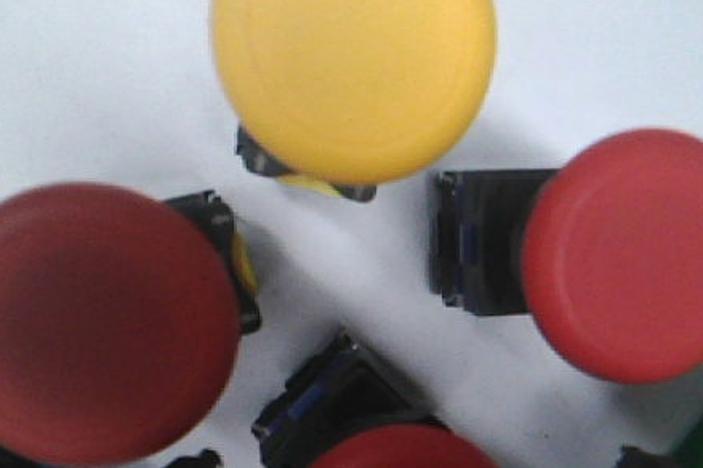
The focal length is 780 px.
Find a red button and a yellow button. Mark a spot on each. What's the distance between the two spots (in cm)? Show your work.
Red button: pixel (642, 249), depth ≈ 11.7 cm
Yellow button: pixel (357, 77), depth ≈ 10.5 cm
Gap across the image ≈ 4.7 cm
Depth gap = 11.7 - 10.5 = 1.2 cm
Distance = sqrt(gap across the image^2 + depth gap^2) = sqrt(4.7^2 + 1.2^2) = 4.9 cm
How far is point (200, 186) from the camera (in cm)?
17.6
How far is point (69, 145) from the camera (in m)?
0.169
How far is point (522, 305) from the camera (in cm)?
15.6
